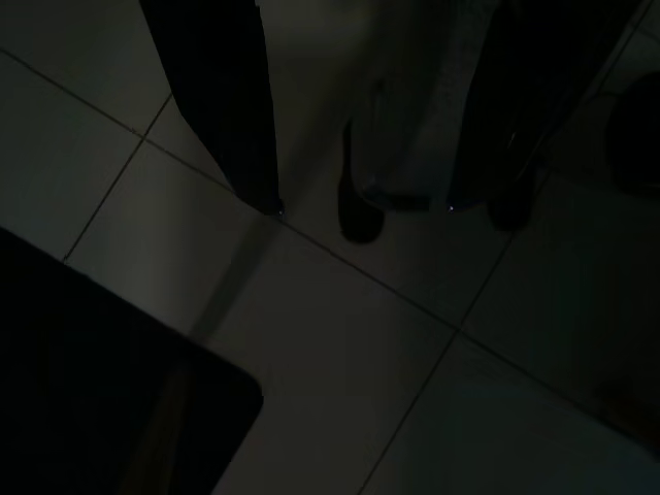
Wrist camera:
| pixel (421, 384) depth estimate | 0.678 meters |
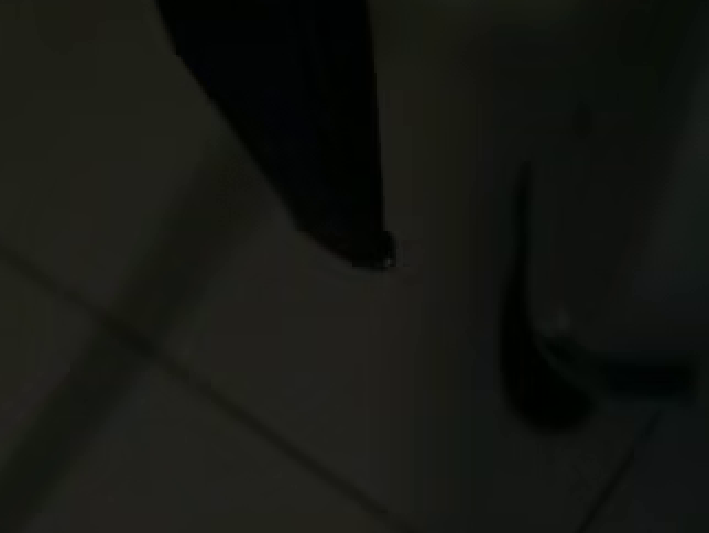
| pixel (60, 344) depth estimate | 0.686 meters |
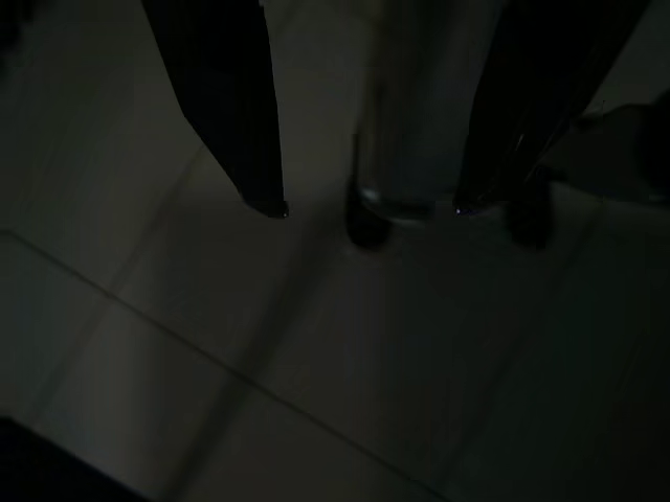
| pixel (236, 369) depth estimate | 0.661 meters |
